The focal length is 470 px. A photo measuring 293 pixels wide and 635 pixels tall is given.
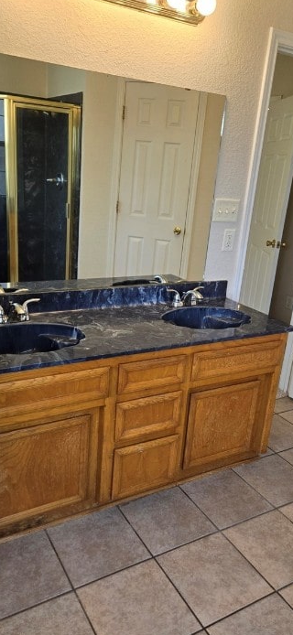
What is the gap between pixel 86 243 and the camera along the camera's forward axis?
2.11 metres

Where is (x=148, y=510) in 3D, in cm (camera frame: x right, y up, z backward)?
(1, -81, -195)

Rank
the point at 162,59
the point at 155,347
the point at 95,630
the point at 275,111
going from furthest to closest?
1. the point at 275,111
2. the point at 162,59
3. the point at 155,347
4. the point at 95,630

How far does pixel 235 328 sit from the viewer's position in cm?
207

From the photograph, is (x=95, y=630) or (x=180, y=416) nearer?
(x=95, y=630)

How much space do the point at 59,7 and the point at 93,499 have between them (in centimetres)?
191

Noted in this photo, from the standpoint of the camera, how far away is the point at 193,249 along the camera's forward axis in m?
2.45

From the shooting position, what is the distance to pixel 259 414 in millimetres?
2261

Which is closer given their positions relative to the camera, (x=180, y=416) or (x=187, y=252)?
(x=180, y=416)

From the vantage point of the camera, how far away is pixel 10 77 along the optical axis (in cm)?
178

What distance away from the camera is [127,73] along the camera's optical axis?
2011 millimetres

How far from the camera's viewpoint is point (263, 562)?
1730 mm

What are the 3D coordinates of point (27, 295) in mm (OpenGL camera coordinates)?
(-497, 90, -1963)

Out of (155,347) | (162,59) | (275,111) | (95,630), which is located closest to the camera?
(95,630)

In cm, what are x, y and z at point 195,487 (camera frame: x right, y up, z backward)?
(22, -77, -212)

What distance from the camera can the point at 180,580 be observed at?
1616 mm

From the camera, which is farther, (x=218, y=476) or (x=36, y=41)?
(x=218, y=476)

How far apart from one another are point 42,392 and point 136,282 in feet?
2.89

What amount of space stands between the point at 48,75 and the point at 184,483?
5.97ft

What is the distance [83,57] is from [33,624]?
2050 millimetres

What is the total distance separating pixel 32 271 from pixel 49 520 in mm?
1013

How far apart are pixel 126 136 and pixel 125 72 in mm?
254

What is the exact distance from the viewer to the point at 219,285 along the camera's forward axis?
2.60 metres
